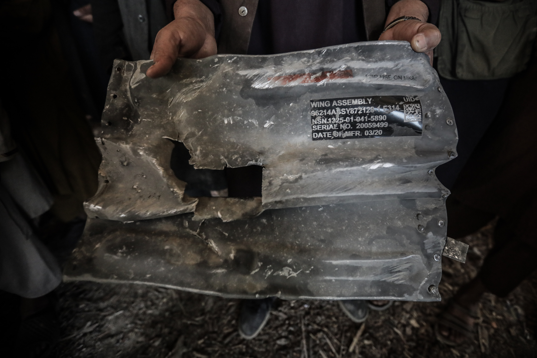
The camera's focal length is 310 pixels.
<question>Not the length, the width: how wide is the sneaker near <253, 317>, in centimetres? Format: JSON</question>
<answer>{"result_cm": 9.2}</answer>
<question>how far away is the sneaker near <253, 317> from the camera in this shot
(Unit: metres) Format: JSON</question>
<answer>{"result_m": 0.984}</answer>
